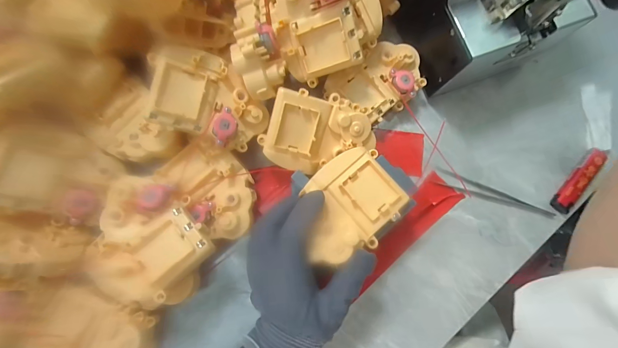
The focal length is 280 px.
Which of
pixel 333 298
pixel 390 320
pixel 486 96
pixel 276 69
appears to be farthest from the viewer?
pixel 486 96

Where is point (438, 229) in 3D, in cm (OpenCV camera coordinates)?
(13.3, 5.7, 29.0)

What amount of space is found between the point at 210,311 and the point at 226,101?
0.649ft

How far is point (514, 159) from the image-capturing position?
0.308m

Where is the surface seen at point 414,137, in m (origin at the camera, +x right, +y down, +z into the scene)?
(0.113, -0.039, 0.303)

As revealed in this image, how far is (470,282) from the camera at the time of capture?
11.24 inches

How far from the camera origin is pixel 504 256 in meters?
0.291

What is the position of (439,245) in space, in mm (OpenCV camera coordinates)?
(134, 73, 289)

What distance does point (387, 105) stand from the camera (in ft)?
0.914

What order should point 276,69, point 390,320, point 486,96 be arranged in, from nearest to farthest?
point 276,69
point 390,320
point 486,96

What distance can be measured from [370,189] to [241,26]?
0.560 feet

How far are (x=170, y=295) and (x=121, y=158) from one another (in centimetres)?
13.7

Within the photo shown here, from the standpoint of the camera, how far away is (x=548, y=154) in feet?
1.013

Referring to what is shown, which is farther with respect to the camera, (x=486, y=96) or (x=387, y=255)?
(x=486, y=96)

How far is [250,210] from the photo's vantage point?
0.850 feet

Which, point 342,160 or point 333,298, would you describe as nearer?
point 333,298

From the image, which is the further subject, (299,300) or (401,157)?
(401,157)

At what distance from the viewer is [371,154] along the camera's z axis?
0.245 m

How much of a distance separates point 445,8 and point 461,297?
0.270 metres

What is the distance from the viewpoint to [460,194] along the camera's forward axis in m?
0.296

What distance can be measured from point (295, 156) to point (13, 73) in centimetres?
22.0

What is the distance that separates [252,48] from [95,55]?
0.151 metres

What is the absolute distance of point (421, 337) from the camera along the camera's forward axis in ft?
0.903
